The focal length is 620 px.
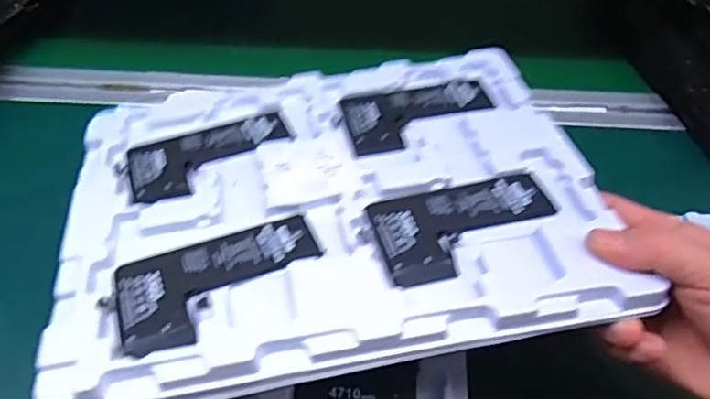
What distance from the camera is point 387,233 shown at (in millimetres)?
310

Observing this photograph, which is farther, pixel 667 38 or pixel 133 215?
pixel 667 38

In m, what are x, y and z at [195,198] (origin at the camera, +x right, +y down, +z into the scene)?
(-0.086, -0.001, 0.334)

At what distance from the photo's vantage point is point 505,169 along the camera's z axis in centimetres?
34.6

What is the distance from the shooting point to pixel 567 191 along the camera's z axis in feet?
1.100

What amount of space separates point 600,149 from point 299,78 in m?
0.238

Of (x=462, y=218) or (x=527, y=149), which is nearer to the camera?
(x=462, y=218)

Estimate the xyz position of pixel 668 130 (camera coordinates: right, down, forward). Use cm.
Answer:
(24.6, -5.4, 48.7)

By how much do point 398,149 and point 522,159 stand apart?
71 mm

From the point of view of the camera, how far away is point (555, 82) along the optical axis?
23.17 inches

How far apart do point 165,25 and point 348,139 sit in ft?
1.049

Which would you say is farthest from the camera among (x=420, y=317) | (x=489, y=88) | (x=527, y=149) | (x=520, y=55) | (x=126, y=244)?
(x=520, y=55)

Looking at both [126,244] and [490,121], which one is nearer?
[126,244]

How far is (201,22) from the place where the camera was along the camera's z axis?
61.8cm

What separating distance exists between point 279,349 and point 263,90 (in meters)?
0.208

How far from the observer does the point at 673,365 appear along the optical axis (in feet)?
0.980

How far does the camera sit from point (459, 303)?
0.280 meters

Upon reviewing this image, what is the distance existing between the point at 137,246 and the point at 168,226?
0.019m

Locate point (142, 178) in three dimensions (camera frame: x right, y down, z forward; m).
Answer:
(-0.120, -0.012, 0.349)

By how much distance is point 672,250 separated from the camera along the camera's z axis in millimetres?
286

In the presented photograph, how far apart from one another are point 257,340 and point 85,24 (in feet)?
1.378

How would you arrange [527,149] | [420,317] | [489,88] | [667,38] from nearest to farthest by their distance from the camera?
[420,317] < [527,149] < [489,88] < [667,38]

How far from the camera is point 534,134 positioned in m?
0.367
